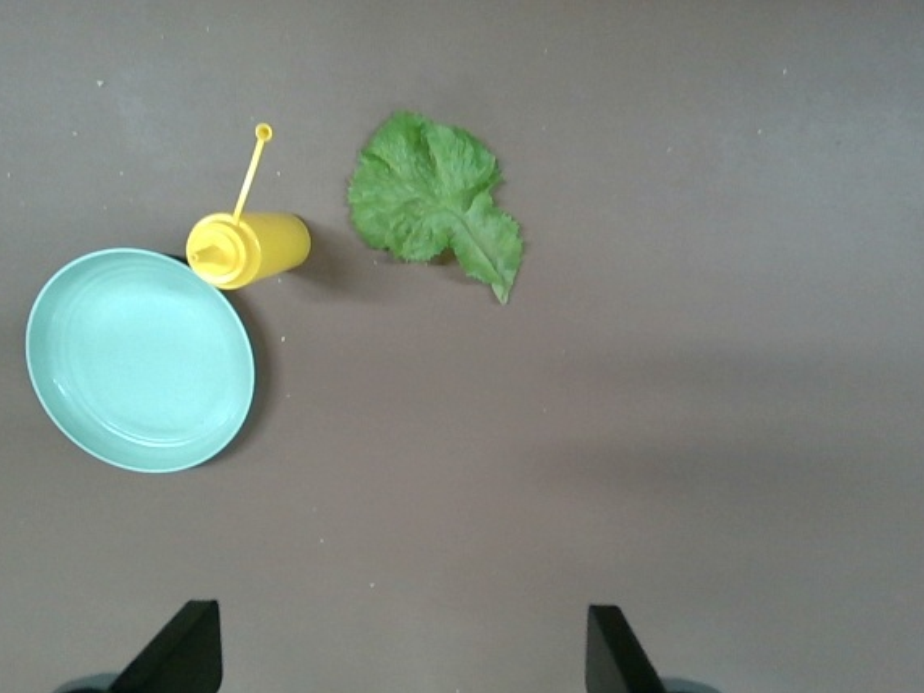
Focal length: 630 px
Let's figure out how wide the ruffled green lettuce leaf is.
144 millimetres.
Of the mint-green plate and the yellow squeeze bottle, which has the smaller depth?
The yellow squeeze bottle.
